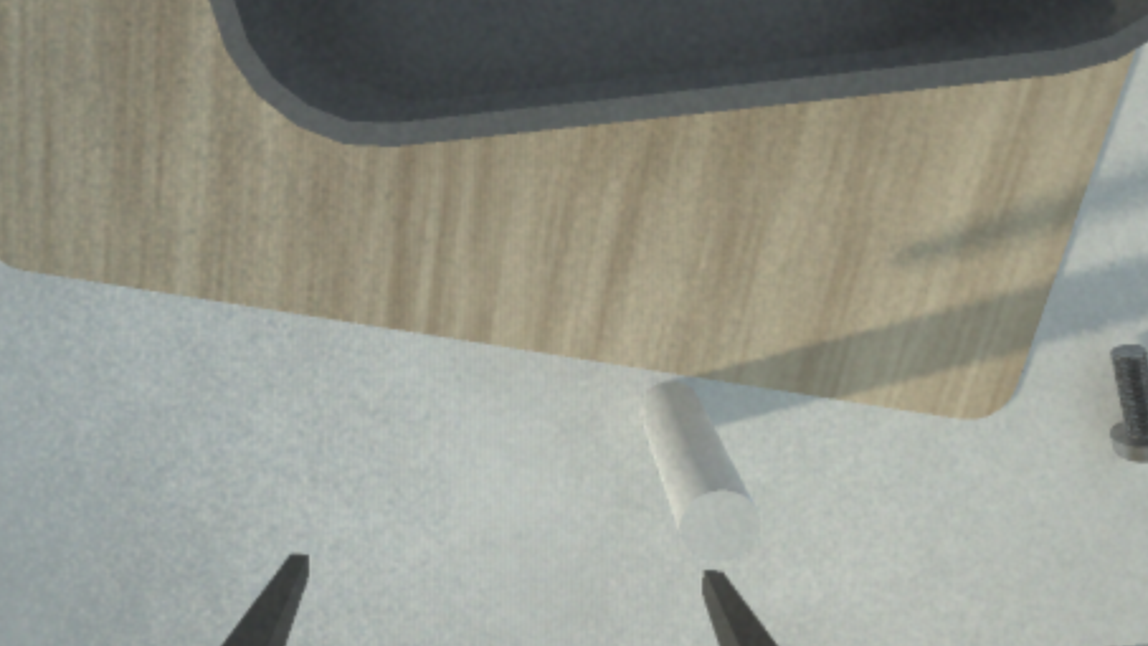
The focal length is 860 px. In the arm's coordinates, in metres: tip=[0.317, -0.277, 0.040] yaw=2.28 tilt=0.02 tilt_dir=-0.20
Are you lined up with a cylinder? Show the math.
Cylinder: at (698, 475)
Where the gripper would land: (508, 414)
Gap right in the image ≈ 0.042 m
Gap up in the image ≈ 0.011 m, ignoring height (the point only appears below the landing spot because of the viewpoint)
Image right, in the arm's axes = (cos(yaw), sin(yaw)) = (cos(2.28), sin(2.28)) = (-0.651, 0.759)
Image up, in the arm's axes = (-sin(yaw), cos(yaw)) = (-0.759, -0.651)
Move = gap right × image right + gap up × image up = 0.042 × (-0.651, 0.759) + 0.011 × (-0.759, -0.651) = (-0.036, 0.025) m
Goal = tip + move = (0.317, -0.277) + (-0.036, 0.025) = (0.281, -0.252) m
Length of the move = √((-0.036)² + 0.025²) = 0.044 m
Lined up (within 0.02 m)? 0.044 ≥ 0.02, so no
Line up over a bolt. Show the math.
Bolt: at (1139, 411)
Where the gripper would land: (508, 414)
Gap right in the image ≈ 0.167 m
Gap up in the image ≈ 0.013 m
Image right, in the arm's axes = (cos(yaw), sin(yaw)) = (cos(2.28), sin(2.28)) = (-0.651, 0.759)
Image up, in the arm's axes = (-sin(yaw), cos(yaw)) = (-0.759, -0.651)
Move = gap right × image right + gap up × image up = 0.167 × (-0.651, 0.759) + 0.013 × (-0.759, -0.651) = (-0.119, 0.118) m
Goal = tip + move = (0.317, -0.277) + (-0.119, 0.118) = (0.198, -0.159) m
Length of the move = √((-0.119)² + 0.118²) = 0.168 m
Lined up before moving (within 0.02 m)? 0.168 ≥ 0.02, so no
